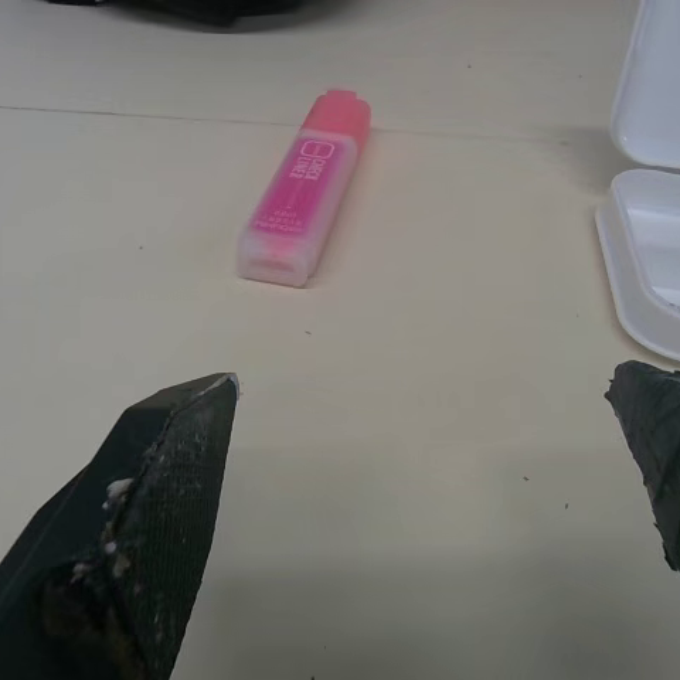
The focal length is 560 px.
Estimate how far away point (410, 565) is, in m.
0.11
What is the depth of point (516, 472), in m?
0.13
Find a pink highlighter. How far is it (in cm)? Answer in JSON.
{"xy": [281, 241], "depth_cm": 17.5}
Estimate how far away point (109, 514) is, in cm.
6.0
